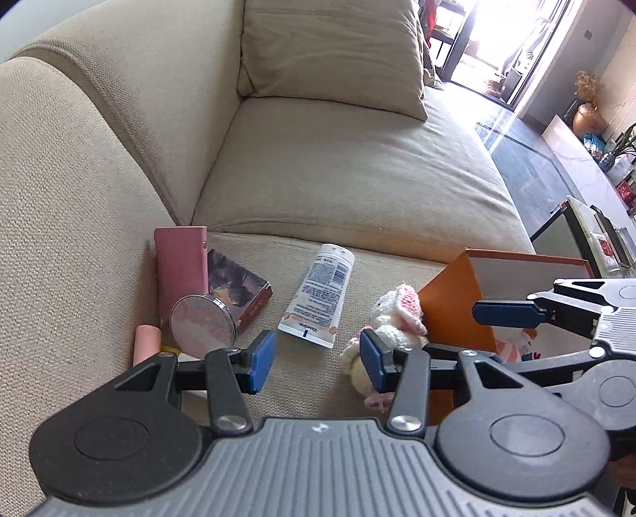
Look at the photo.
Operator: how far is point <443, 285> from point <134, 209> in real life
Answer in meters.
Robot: 0.326 meters
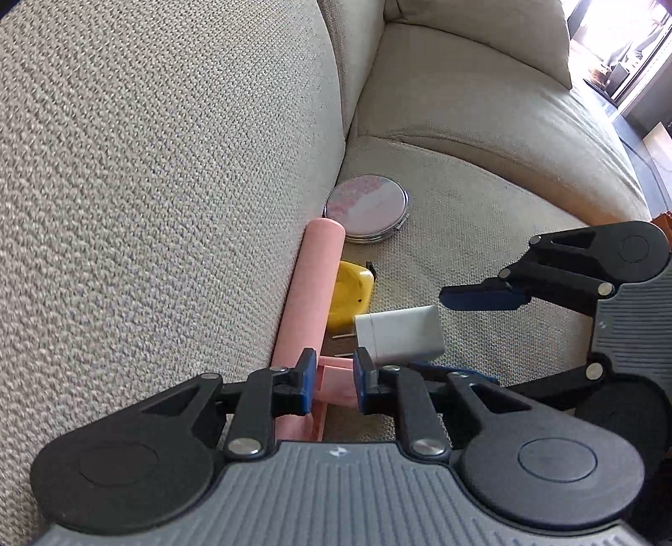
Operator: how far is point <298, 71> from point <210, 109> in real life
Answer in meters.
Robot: 0.089 meters
